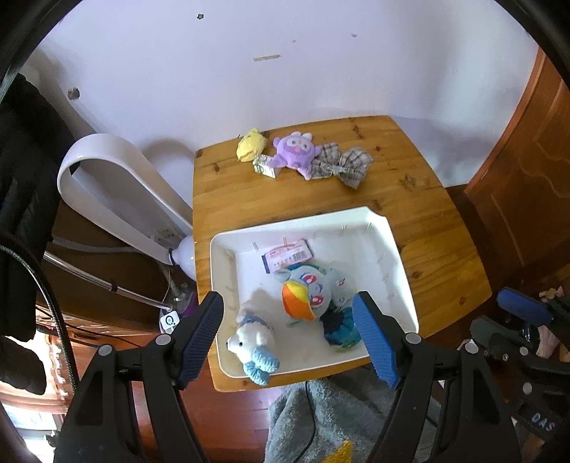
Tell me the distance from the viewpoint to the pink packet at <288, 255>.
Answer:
42.3 centimetres
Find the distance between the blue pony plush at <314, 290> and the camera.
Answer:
34.1 centimetres
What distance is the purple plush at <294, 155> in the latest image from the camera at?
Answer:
46.9 centimetres
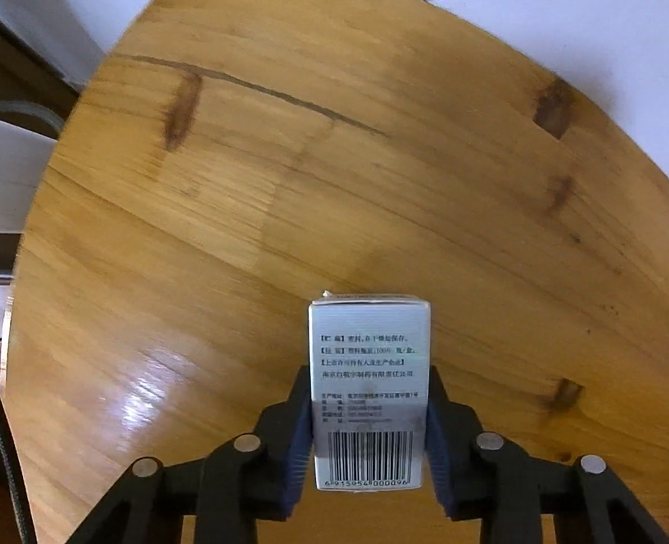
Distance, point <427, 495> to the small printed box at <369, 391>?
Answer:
11.0 centimetres
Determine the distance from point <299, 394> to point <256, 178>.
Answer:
9.8 centimetres
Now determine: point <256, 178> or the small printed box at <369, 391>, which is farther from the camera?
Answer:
point <256, 178>
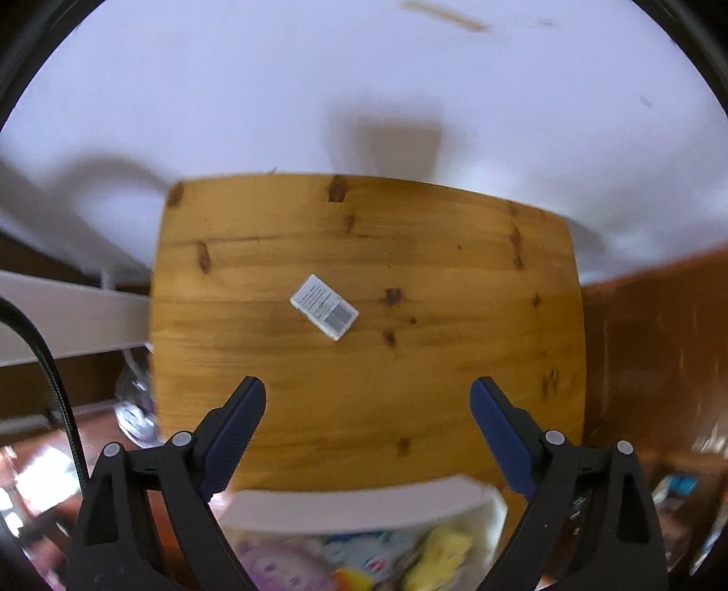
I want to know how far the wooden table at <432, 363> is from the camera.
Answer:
32.8 centimetres
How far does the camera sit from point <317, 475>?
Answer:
26.9 centimetres
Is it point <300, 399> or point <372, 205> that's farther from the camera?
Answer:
point <372, 205>
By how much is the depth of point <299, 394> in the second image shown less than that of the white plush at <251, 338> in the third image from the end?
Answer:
19.4 centimetres
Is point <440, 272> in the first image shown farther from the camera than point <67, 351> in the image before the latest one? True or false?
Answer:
true
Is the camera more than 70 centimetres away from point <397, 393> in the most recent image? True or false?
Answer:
false
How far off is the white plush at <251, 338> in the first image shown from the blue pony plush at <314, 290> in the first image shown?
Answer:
12.3 centimetres
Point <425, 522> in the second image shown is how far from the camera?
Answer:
15.2 centimetres
